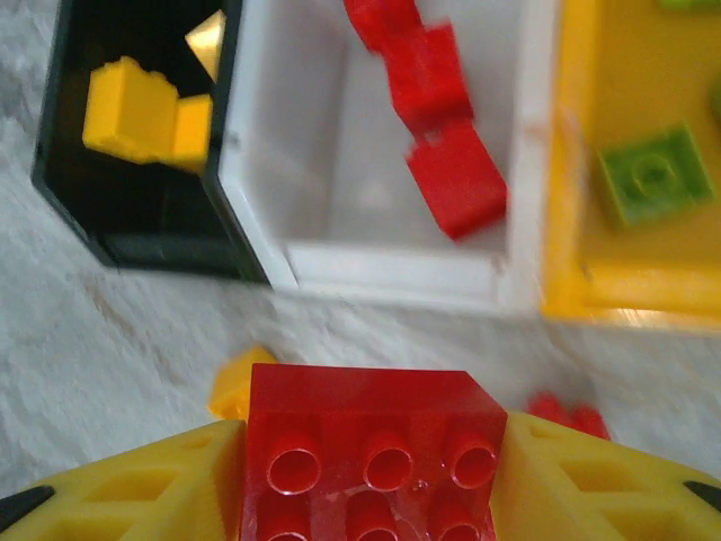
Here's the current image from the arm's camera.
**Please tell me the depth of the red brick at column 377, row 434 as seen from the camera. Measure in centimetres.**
7.8 centimetres

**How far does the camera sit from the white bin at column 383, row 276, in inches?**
7.4 inches

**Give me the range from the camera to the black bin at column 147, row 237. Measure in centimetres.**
23.5 centimetres

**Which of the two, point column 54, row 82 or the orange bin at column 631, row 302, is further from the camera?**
point column 54, row 82

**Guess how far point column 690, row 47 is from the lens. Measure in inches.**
7.2 inches

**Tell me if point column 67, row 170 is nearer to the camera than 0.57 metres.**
yes

